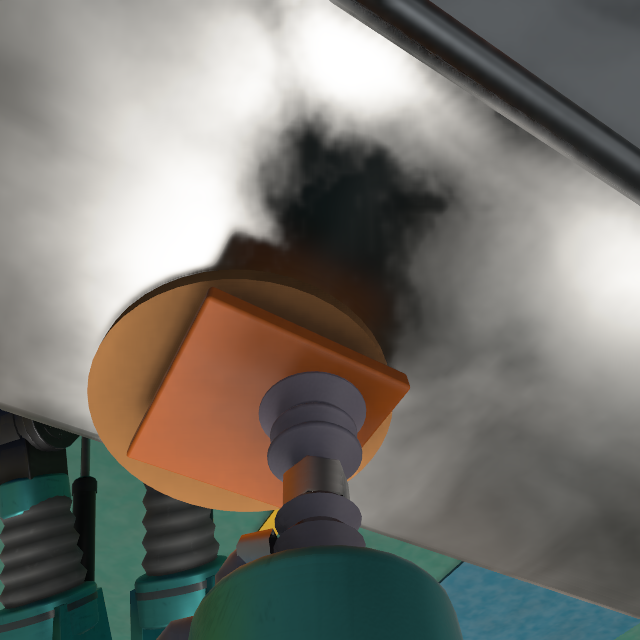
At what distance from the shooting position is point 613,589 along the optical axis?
0.196m

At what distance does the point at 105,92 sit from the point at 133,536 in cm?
162.7

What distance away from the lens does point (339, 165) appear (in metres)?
0.106

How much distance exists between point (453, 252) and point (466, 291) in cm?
1.1

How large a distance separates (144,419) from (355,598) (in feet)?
0.234

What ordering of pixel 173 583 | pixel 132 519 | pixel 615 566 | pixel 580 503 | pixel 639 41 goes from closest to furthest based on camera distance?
1. pixel 639 41
2. pixel 580 503
3. pixel 615 566
4. pixel 173 583
5. pixel 132 519

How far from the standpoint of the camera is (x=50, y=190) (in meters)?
0.106

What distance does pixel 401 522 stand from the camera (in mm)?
169

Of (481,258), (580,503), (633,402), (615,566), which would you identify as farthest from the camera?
(615,566)

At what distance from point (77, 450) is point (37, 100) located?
1379 mm

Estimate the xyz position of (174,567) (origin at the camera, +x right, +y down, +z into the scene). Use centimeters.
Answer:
(-16.5, 28.0, 56.8)

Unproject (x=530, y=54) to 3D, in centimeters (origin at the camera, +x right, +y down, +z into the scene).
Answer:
(3.9, -4.9, 9.3)

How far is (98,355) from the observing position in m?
0.122

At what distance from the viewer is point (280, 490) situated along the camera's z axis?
0.129 meters

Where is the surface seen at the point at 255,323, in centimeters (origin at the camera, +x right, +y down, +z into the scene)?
(-1.3, 0.1, 10.3)

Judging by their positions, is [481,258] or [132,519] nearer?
[481,258]

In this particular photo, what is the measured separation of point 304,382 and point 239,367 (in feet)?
0.047

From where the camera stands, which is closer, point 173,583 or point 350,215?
point 350,215

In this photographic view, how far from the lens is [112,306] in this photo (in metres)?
0.121

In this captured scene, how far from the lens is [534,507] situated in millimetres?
168

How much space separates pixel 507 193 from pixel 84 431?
127mm

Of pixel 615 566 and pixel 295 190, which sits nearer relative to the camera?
pixel 295 190

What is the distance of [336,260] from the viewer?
0.117 metres
